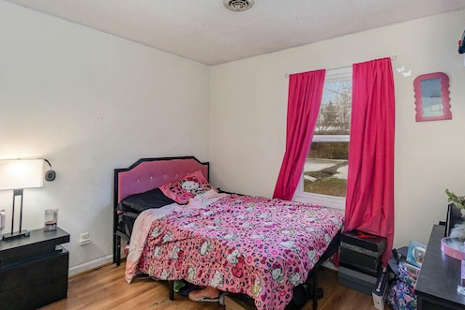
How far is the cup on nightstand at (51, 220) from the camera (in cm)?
236.3
